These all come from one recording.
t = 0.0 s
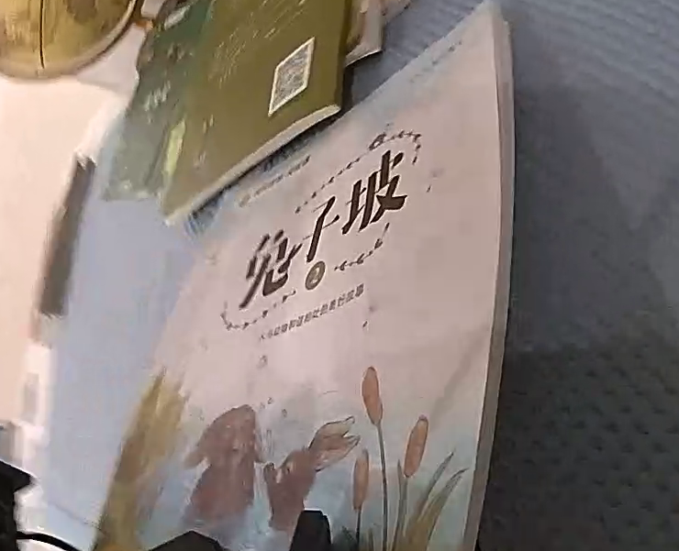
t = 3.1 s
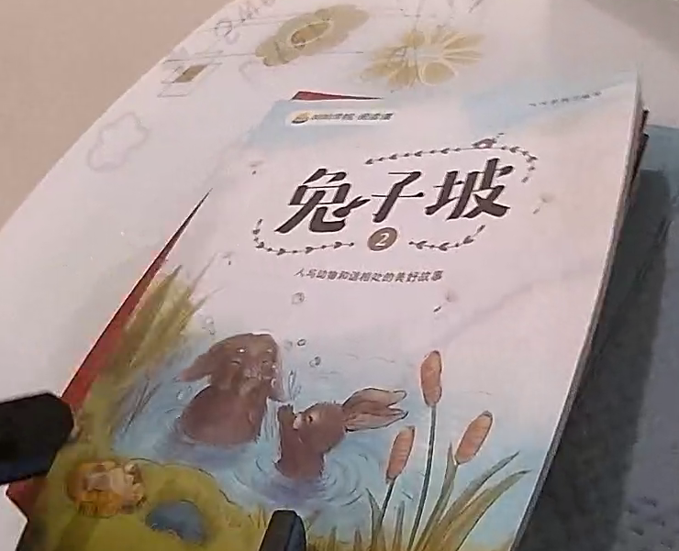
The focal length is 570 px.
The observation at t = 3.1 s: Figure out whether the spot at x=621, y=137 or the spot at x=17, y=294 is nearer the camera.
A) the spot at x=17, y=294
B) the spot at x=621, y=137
B)

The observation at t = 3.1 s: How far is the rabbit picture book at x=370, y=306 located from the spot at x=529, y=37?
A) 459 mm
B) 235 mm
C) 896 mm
B)

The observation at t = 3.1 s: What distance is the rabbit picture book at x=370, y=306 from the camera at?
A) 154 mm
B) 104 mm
A)

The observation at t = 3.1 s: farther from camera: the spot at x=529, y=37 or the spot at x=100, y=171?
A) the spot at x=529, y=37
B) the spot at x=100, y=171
B)

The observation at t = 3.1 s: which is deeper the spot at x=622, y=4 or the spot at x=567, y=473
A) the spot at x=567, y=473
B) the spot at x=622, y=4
B)

